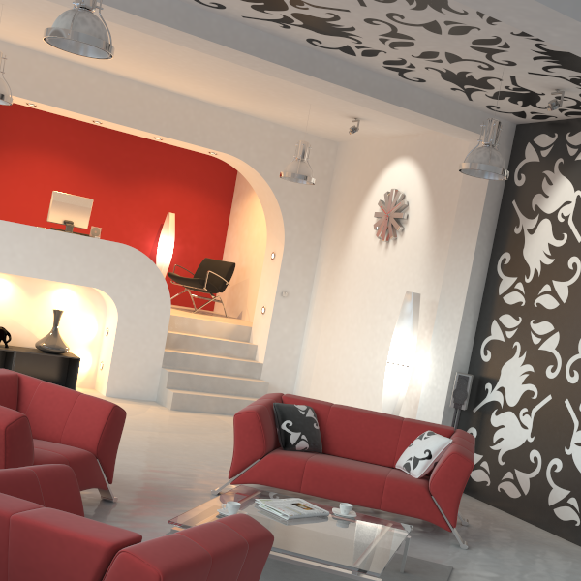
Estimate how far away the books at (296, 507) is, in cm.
518.2
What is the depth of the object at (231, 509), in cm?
485.1
